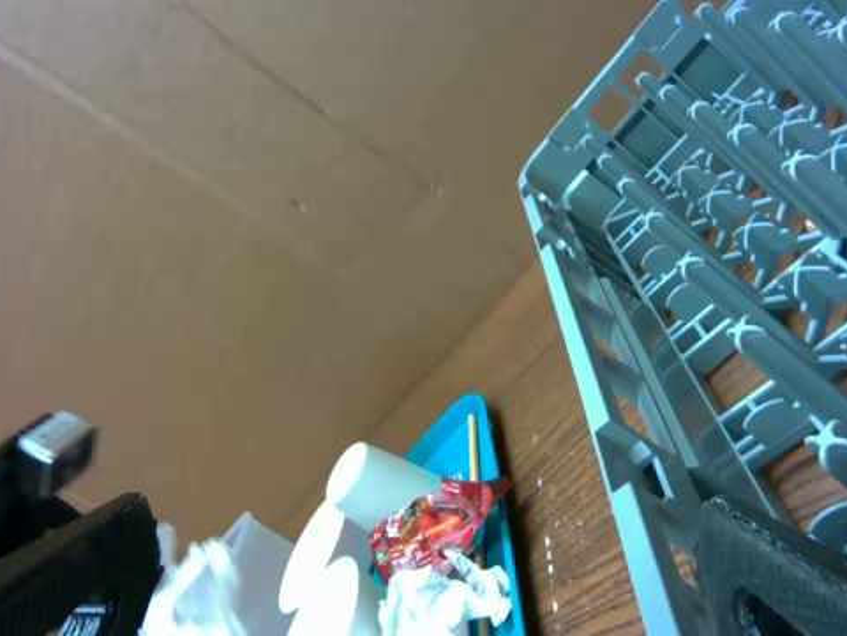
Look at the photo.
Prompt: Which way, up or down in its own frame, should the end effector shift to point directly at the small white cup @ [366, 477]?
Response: down

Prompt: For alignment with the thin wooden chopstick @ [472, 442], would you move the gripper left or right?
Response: right

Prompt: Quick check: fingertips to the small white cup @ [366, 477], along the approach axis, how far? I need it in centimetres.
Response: 29.4 centimetres

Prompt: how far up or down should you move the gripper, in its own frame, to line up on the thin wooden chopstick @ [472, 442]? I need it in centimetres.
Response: down 22.0 centimetres

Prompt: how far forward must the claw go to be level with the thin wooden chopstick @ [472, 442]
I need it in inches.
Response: 12.4 inches

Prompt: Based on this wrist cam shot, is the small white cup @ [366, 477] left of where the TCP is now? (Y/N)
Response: Y

